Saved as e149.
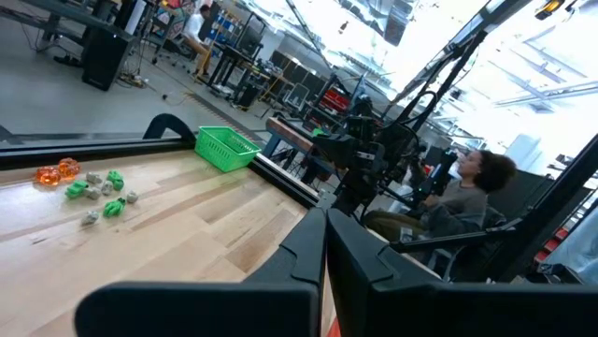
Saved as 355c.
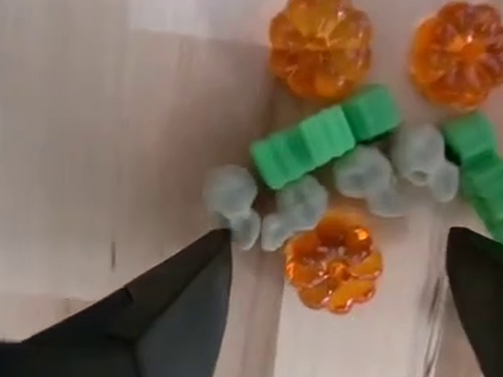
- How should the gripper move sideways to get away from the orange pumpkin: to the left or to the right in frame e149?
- right
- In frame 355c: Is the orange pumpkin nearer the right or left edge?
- right
